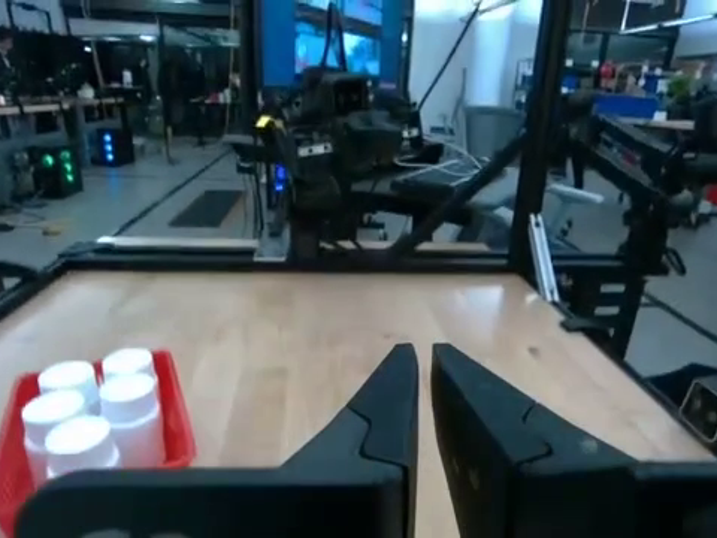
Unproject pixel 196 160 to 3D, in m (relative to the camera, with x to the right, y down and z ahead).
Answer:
(-1.582, -1.059, 4.793)

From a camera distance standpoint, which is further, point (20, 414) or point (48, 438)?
point (20, 414)

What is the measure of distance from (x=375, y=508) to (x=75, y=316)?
0.671 metres

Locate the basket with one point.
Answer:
[6,455]

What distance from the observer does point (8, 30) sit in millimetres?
3792

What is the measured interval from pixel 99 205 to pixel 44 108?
100.4 cm

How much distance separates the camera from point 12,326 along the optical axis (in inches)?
22.63

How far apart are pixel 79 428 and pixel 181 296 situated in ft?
1.255

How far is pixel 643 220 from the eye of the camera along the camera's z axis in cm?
82.9

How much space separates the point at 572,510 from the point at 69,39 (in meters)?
5.234

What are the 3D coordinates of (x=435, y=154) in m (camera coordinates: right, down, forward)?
(0.229, -0.338, 1.430)

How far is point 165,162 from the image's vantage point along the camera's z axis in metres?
4.865

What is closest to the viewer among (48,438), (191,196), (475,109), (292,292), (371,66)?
(48,438)

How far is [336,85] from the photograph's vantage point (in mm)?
580

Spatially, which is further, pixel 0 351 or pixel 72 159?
pixel 72 159

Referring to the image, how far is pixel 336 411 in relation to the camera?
0.446 m

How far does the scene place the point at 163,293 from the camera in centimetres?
68.4

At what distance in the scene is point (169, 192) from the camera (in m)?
3.979
